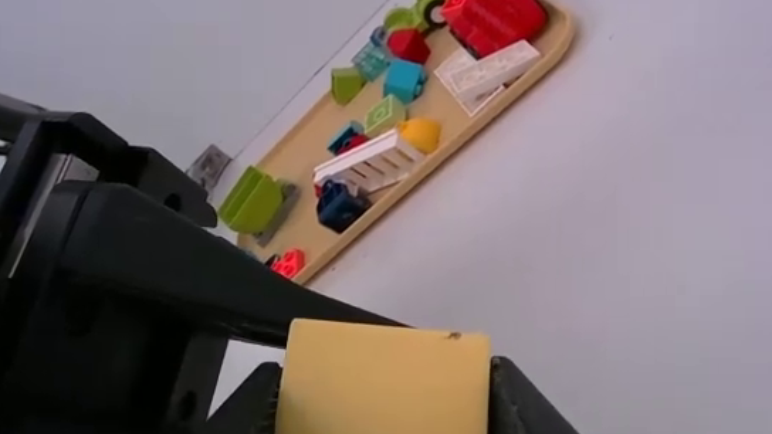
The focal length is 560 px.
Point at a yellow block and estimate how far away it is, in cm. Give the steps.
Pixel: (385, 386)
Edges: (277, 403), (487, 421)
Size in the image = √((487 - 277)² + (421 - 403)²) = 211 px
Real size ≈ 3.2 cm
Distance from the camera = focal length × real size / size in the image = 560 × 3.2 / 211 = 8.5 cm
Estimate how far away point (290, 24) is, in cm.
73.8
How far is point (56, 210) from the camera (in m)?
0.111
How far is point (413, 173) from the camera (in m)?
0.420
